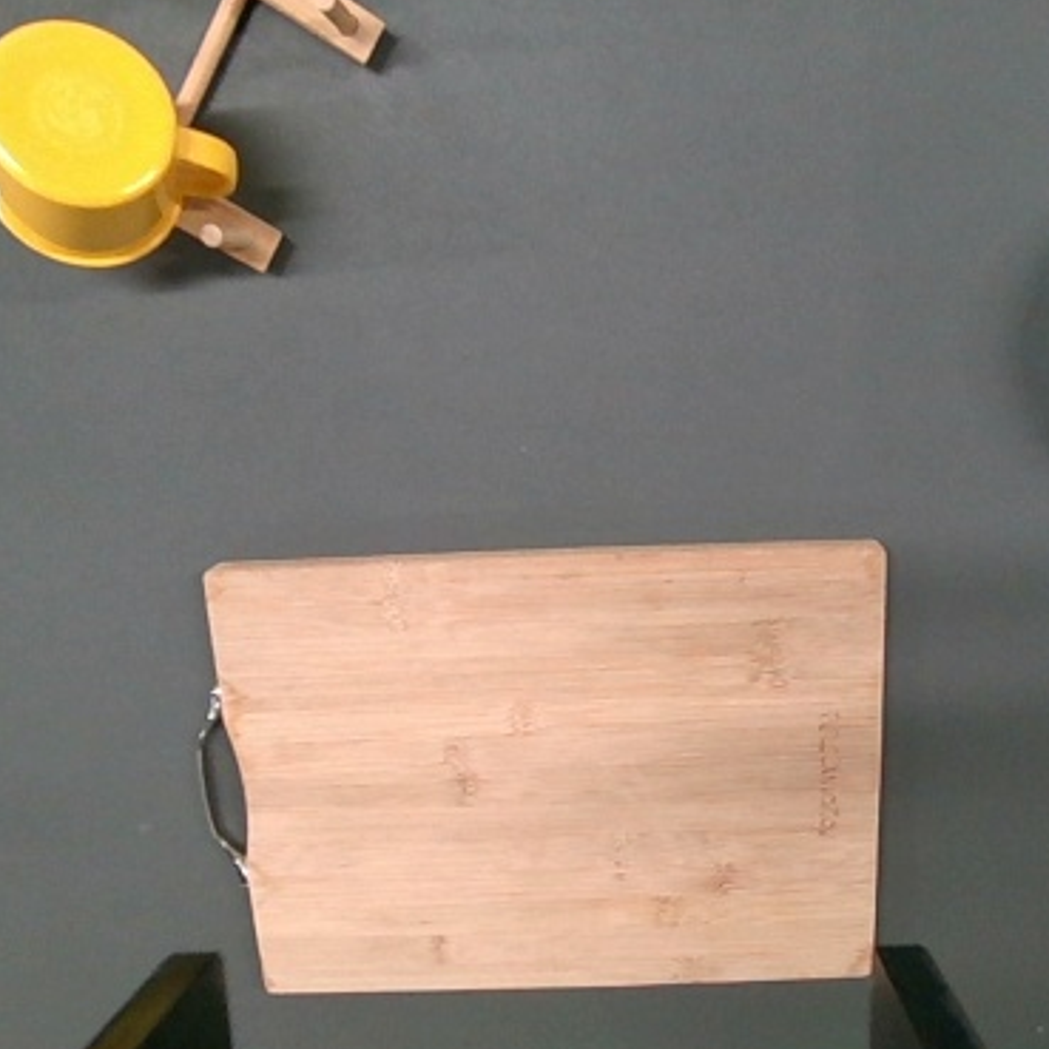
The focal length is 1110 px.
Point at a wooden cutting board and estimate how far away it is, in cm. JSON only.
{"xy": [578, 763], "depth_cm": 56.1}
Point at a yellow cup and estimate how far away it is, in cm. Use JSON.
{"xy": [86, 157], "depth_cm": 39.5}
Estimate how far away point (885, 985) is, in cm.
14.2
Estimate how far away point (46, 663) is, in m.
0.557
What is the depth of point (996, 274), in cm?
50.8
